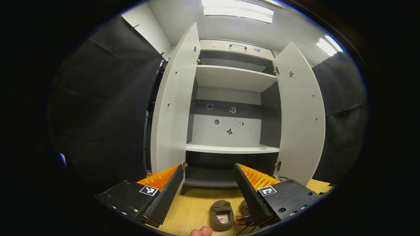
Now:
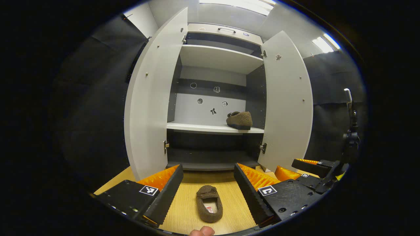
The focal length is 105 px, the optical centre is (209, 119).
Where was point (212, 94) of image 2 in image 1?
[228, 115]
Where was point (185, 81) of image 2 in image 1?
[201, 102]
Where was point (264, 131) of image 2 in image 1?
[279, 150]
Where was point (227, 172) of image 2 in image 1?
hidden
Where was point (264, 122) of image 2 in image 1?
[279, 141]
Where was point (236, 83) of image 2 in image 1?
[251, 102]
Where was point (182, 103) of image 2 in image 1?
[199, 125]
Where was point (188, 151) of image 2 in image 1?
[205, 170]
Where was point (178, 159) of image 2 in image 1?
[195, 177]
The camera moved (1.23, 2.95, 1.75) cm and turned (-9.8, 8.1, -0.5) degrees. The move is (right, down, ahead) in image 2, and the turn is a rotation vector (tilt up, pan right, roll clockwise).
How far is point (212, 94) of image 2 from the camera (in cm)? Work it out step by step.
Same point in image 1: (228, 115)
Lens distortion: too large to triangulate
Depth ≈ 63.4 cm
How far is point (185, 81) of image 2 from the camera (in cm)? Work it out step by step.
Same point in image 1: (201, 102)
Lens distortion: too large to triangulate
Depth ≈ 60.8 cm
